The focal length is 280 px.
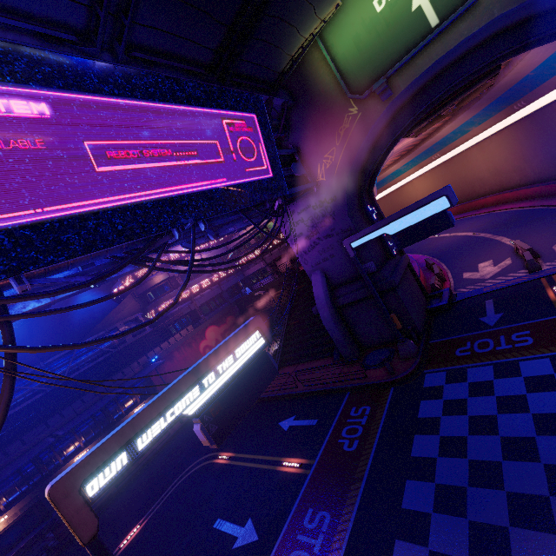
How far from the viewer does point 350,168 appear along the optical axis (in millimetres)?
15188

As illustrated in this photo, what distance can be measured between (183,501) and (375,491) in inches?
428

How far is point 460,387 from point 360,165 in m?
12.5

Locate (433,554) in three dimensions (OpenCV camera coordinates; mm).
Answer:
(3981, 7103, 7137)

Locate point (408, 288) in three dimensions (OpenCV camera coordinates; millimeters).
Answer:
(8238, 684, 17516)

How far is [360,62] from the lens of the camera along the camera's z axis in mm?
12617

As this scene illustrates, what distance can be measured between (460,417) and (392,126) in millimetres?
14683

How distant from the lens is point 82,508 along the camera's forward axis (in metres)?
4.18

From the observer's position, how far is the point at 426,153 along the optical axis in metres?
38.5

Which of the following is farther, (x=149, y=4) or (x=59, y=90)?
(x=149, y=4)

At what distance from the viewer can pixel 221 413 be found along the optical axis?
6.18 m

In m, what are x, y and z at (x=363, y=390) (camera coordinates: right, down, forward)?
(4.61, 6.06, 14.97)

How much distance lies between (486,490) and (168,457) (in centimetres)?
2026

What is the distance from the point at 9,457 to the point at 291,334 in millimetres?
21984

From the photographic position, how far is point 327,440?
513 inches

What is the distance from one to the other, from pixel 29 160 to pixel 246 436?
673 inches

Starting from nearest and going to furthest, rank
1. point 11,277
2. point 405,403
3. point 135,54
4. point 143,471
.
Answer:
point 11,277 < point 135,54 < point 405,403 < point 143,471

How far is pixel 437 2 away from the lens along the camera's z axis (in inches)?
419

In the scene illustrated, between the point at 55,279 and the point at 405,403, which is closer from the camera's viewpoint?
the point at 55,279

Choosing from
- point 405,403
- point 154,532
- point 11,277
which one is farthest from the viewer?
point 154,532

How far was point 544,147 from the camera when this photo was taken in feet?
80.4

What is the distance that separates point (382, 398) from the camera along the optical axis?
13.6m
